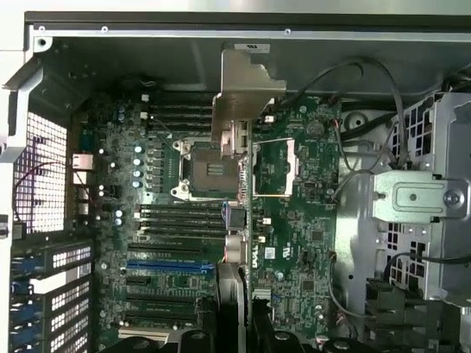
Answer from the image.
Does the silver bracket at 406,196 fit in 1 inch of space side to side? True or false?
false
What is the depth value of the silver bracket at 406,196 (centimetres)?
30.9
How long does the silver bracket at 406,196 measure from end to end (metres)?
0.087
